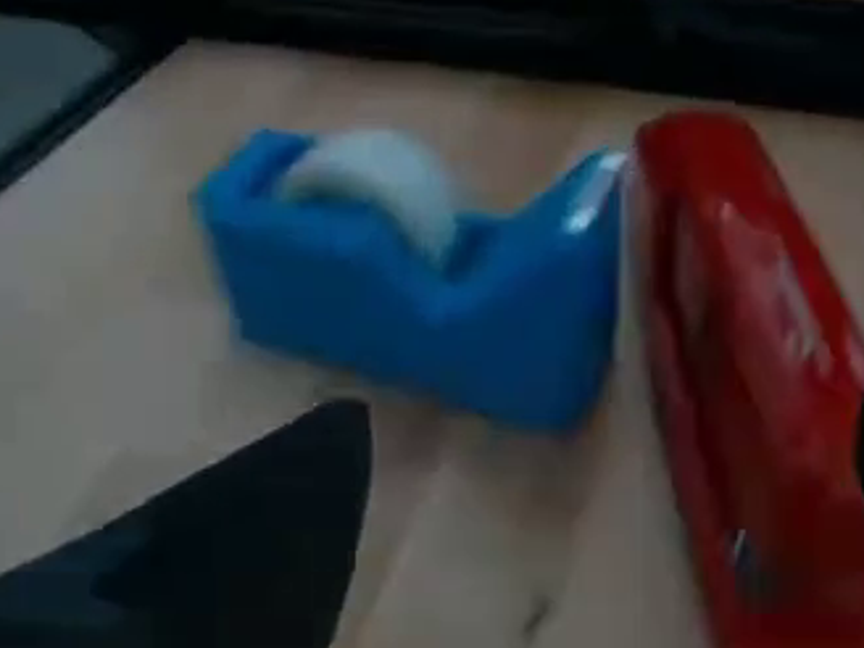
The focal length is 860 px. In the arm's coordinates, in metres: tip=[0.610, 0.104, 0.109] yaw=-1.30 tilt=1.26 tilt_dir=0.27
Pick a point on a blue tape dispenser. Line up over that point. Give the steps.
Blue tape dispenser: pixel (420, 275)
Where the gripper would land: below the picture
Offset right in the picture ≈ -0.038 m
Offset up in the picture ≈ 0.105 m
Picture right, in the arm's axes = (cos(yaw), sin(yaw)) = (cos(-1.30), sin(-1.30)) = (0.267, -0.964)
Picture up, in the arm's axes = (-sin(yaw), cos(yaw)) = (0.964, 0.267)
Move = offset right × picture right + offset up × picture up = -0.038 × (0.267, -0.964) + 0.105 × (0.964, 0.267) = (0.091, 0.065) m
New position = tip + move = (0.610, 0.104) + (0.091, 0.065) = (0.701, 0.169) m
Length of the move = √(0.091² + 0.065²) = 0.112 m
Lined up to begin with (within 0.02 m)? 0.112 ≥ 0.02, so no
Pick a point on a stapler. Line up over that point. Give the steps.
Stapler: pixel (762, 433)
Where the gripper would land: below the picture
Offset right in the picture ≈ 0.037 m
Offset up in the picture ≈ 0.042 m
Picture right, in the arm's axes = (cos(yaw), sin(yaw)) = (cos(-1.30), sin(-1.30)) = (0.267, -0.964)
Picture up, in the arm's axes = (-sin(yaw), cos(yaw)) = (0.964, 0.267)
Move = offset right × picture right + offset up × picture up = 0.037 × (0.267, -0.964) + 0.042 × (0.964, 0.267) = (0.050, -0.024) m
New position = tip + move = (0.610, 0.104) + (0.050, -0.024) = (0.660, 0.080) m
Length of the move = √(0.050² + (-0.024)²) = 0.055 m
Lined up to begin with (within 0.02 m)? 0.055 ≥ 0.02, so no
